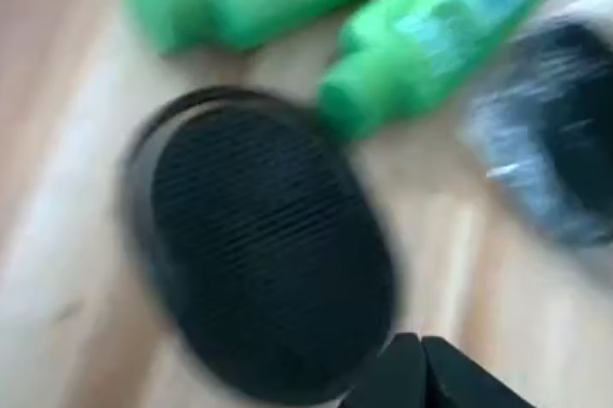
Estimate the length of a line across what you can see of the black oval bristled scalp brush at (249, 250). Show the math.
Actual size ≈ 7.3 cm
Edge pixels: (157, 295), (366, 195)
Size in pixels = √((366 − 157)² + (295 − 195)²) = 232 px
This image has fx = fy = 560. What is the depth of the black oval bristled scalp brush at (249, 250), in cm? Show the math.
Depth = focal length × actual size / size in pixels = 560 × 7.3 / 232 = 17.6 cm
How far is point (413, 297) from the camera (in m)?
0.192
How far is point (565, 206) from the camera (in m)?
0.212
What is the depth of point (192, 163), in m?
0.168
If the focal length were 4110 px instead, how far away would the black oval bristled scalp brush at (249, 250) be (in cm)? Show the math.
Depth = focal length × actual size / size in pixels = 4110 × 7.3 / 232 = 129.3 cm
